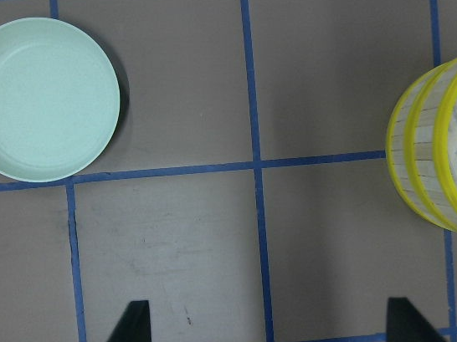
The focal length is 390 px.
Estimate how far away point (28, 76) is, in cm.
48.7
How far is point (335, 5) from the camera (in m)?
0.50
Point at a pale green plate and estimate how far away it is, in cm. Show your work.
Position in the image: (43, 96)
Endpoints: (42, 18), (42, 181)
Size in the image = 181 - 18 = 163 px
True size ≈ 19.7 cm
Distance from the camera = focal length × true size / size in the image = 390 × 19.7 / 163 = 47.1 cm
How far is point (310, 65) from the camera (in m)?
0.50
